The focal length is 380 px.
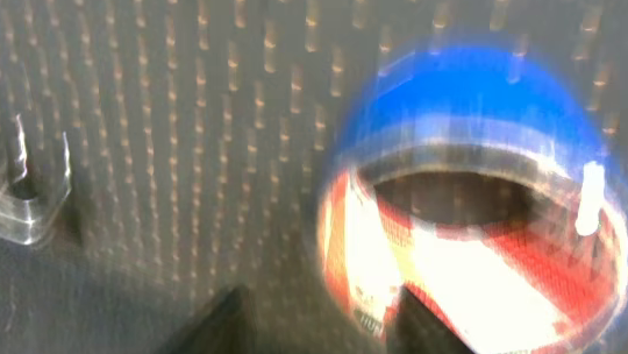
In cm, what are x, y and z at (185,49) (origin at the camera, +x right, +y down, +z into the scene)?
(-5.1, -5.0, 15.0)

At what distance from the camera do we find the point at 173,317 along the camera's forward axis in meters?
0.277

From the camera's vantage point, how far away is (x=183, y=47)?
5.88 inches

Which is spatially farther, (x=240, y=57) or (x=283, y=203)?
(x=283, y=203)

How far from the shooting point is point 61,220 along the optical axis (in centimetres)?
25.9

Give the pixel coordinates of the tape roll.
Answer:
(479, 181)

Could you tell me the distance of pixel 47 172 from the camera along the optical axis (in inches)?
8.93

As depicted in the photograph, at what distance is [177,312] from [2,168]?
0.146 meters

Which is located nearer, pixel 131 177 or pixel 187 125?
pixel 187 125

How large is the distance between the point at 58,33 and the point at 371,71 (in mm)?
134

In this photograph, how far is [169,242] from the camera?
23.9 centimetres

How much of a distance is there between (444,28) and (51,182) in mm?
234

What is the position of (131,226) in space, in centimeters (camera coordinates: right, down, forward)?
(-11.3, 3.1, 23.9)

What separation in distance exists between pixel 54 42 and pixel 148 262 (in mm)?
152

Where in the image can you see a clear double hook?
(8, 186)

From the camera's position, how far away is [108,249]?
0.266 metres

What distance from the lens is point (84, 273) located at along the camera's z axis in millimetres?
285

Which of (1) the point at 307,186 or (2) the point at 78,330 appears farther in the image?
(2) the point at 78,330

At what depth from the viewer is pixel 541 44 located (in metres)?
0.119

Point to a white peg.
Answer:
(589, 197)
